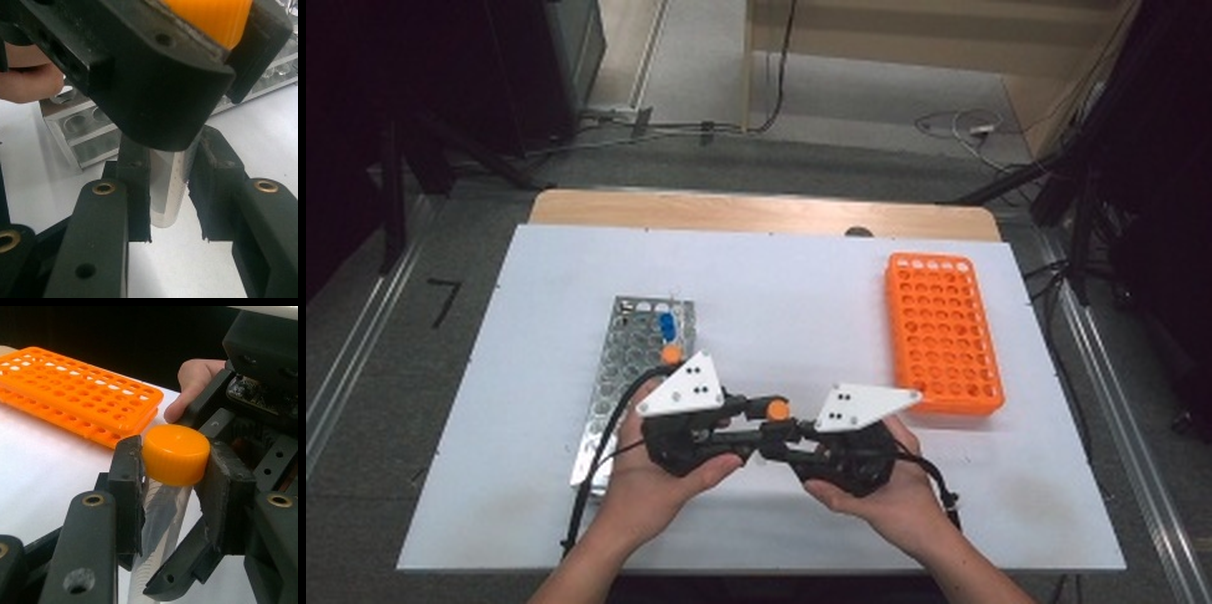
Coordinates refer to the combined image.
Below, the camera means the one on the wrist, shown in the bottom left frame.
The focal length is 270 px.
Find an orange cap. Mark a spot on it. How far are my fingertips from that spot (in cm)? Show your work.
Where the fingertips would meet: pixel (165, 470), depth ~ 11.2 cm
Orange cap: pixel (174, 454), depth ~ 9.1 cm
Ahead = object depth - fingertip depth = 9.1 - 11.2 = -2.1 cm
Right of the fingertips ~ 0.1 cm
Down from the fingertips ~ -0.7 cm
Total distance = sqrt(ahead**2 + right**2 + down**2) = sqrt((-2.1)**2 + 0.1**2 + (-0.7)**2) = 2.2 cm
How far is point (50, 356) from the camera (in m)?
0.432
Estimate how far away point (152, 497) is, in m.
0.098
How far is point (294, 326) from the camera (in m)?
0.091
